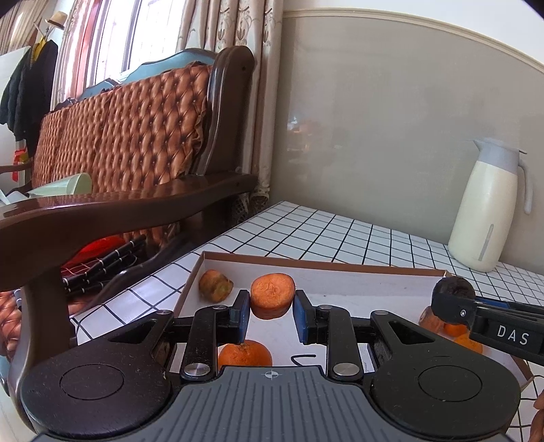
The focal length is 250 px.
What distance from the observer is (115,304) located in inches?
9.26

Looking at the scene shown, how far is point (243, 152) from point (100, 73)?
152.8cm

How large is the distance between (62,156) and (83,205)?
3.274 ft

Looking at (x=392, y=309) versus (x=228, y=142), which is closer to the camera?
(x=392, y=309)

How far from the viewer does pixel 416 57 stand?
0.422 meters

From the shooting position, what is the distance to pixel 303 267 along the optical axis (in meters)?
0.288

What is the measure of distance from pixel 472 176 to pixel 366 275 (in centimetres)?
34.9

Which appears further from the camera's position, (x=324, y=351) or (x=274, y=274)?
(x=324, y=351)

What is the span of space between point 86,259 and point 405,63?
34.03 inches

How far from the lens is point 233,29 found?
20.41 inches

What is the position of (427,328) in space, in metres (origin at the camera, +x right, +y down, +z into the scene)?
(0.176, 0.105, 0.234)

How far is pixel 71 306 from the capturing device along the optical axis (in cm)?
34.9

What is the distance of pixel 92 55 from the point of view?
106.6 cm

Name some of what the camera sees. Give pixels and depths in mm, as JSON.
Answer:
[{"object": "tangerine", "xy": [245, 354], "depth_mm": 170}, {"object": "shallow box", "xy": [323, 266], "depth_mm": 288}, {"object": "orange slice", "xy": [272, 295], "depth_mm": 140}]

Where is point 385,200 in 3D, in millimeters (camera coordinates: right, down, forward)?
(277, -84, 575)

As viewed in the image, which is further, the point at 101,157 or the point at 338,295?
the point at 101,157

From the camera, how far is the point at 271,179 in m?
0.695

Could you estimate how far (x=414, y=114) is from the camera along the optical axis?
0.478m
